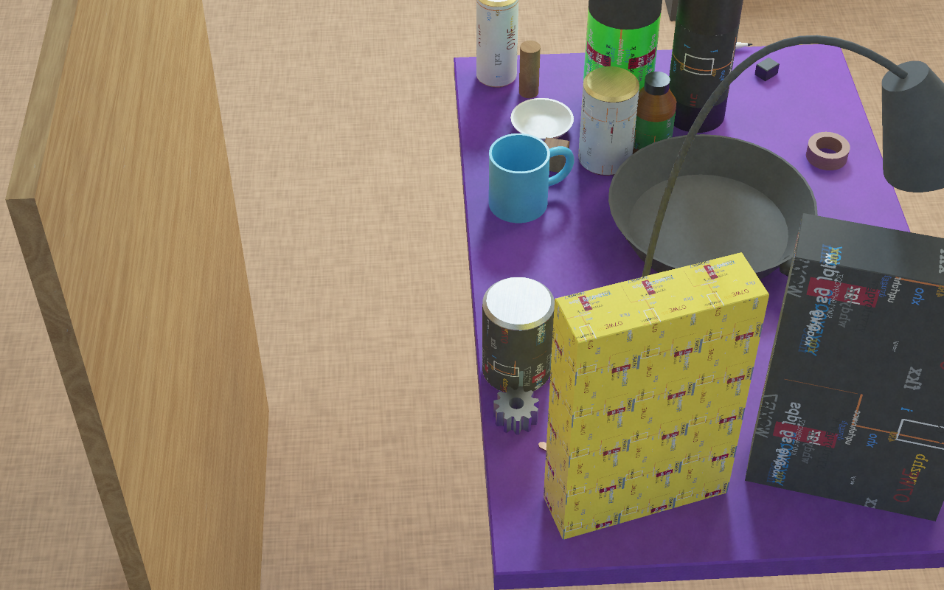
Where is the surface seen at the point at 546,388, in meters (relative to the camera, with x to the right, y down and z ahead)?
(0.079, 0.099, 1.554)

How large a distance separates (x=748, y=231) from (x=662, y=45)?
5.066ft

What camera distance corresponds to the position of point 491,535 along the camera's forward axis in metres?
1.428

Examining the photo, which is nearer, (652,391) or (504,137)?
(652,391)

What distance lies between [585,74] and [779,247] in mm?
333

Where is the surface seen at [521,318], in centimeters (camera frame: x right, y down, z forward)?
(4.9, 2.3, 147.4)

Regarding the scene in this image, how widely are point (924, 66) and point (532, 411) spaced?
1.717 feet

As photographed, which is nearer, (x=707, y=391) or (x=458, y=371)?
(x=707, y=391)

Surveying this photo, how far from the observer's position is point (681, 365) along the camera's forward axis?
1281mm

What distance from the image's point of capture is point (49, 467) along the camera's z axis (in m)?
2.399

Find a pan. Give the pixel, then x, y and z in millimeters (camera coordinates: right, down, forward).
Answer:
(712, 203), at (287, -109, 1744)

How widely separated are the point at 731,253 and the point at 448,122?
4.581ft

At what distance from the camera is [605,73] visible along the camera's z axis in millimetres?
1728

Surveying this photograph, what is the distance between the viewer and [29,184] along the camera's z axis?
1012 millimetres

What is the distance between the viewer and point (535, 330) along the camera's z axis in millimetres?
1474

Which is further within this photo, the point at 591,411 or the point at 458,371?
the point at 458,371

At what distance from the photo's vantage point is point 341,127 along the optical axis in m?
2.991

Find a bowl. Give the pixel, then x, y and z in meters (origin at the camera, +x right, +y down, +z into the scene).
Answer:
[542, 118], at (0.089, -0.224, 1.854)

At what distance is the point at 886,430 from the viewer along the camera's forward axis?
1.360 metres
